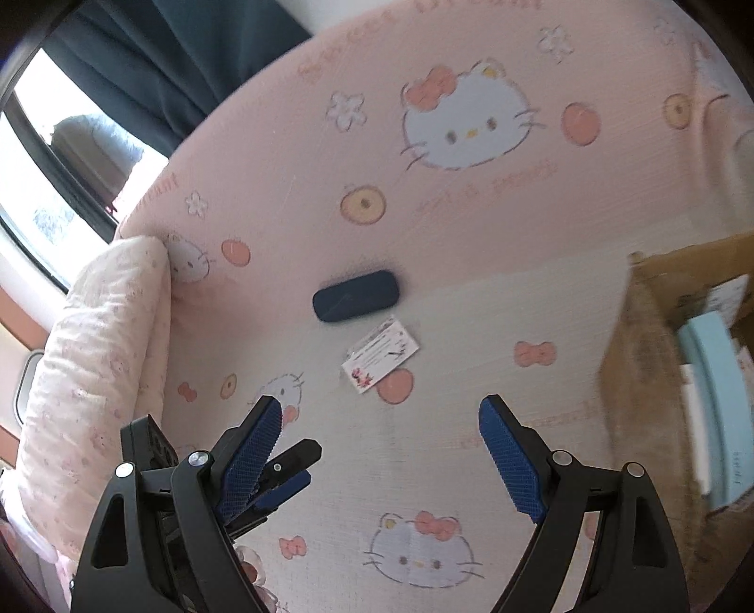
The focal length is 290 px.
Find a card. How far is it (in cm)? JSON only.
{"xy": [380, 355], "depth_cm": 42.8}
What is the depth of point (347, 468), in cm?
36.4
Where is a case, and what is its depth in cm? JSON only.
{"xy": [356, 296], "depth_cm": 47.0}
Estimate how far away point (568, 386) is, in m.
0.29
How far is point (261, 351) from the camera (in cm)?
58.2
